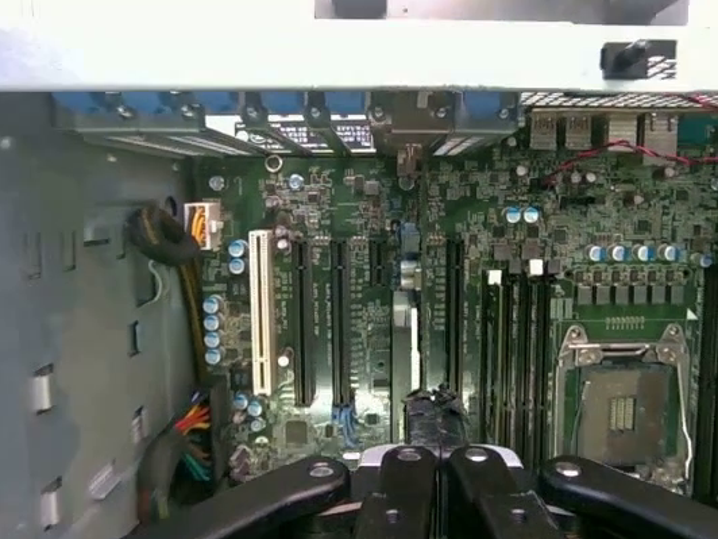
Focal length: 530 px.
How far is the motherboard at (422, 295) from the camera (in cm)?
29.0
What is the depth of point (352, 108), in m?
0.165
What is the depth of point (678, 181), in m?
0.287
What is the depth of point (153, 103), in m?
0.160
